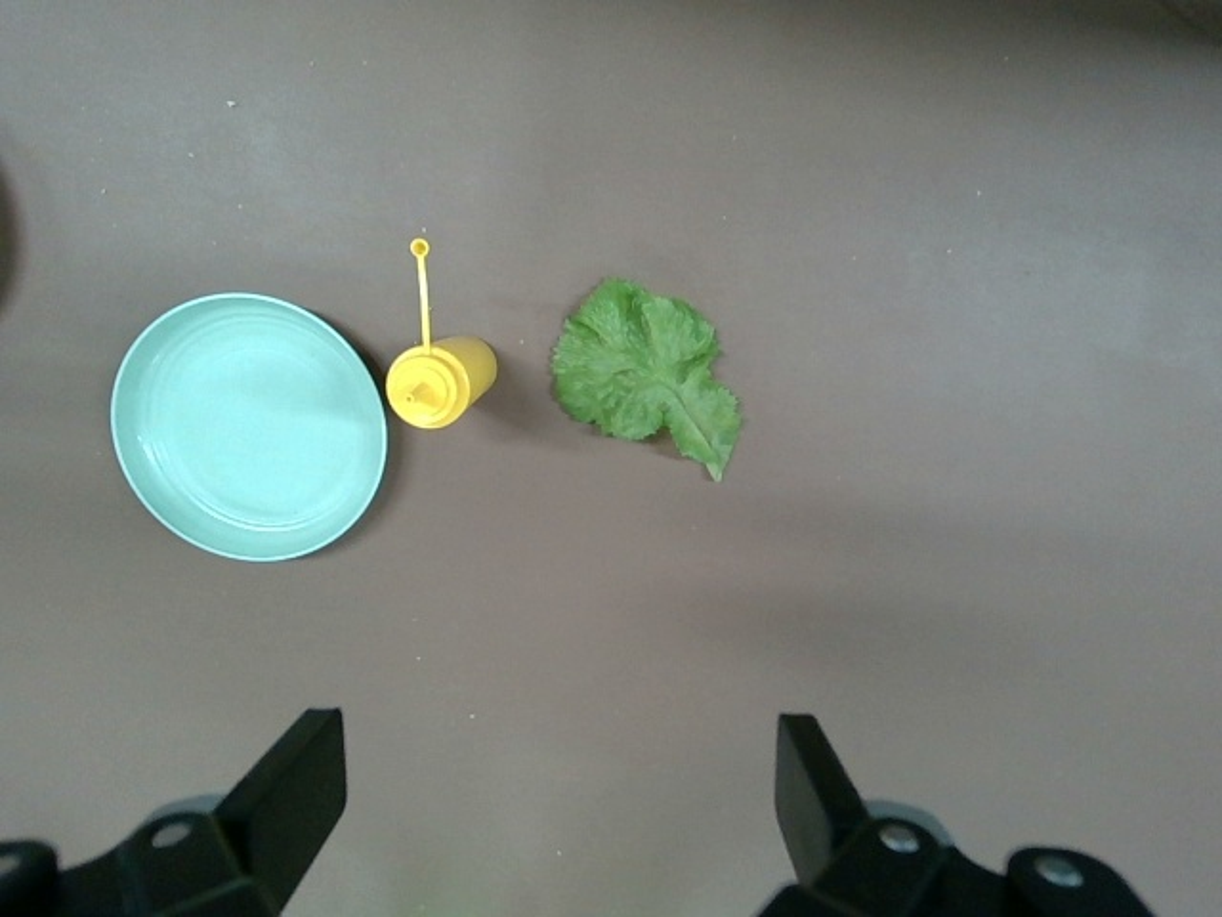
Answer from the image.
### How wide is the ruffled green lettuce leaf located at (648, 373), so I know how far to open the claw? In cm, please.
Roughly 14.3 cm.

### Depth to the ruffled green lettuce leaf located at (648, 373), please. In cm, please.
Somewhere near 53.4 cm.

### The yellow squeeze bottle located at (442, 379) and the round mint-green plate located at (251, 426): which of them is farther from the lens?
Farther: the round mint-green plate

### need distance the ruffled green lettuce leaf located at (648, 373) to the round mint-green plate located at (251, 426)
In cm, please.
Just about 30.1 cm.

